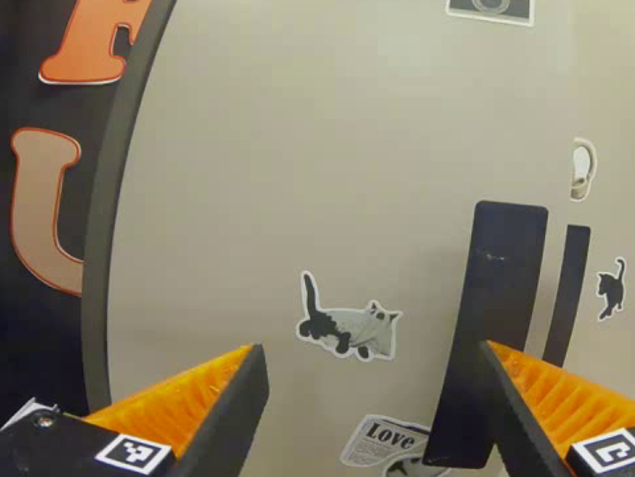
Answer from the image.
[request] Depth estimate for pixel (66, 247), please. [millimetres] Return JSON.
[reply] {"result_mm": 686}
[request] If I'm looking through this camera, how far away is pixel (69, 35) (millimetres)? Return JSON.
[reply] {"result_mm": 637}
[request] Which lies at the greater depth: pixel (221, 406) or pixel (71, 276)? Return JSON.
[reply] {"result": "pixel (71, 276)"}
